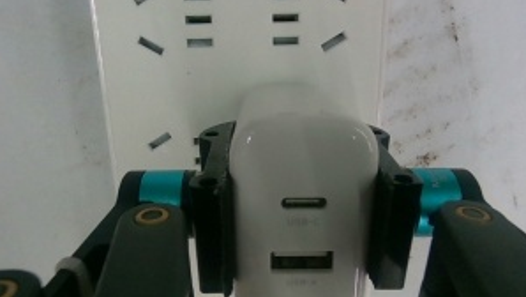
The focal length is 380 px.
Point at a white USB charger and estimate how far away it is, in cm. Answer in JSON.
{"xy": [300, 228], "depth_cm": 9.0}
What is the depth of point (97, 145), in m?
0.14
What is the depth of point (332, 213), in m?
0.09
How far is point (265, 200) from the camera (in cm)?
8.9
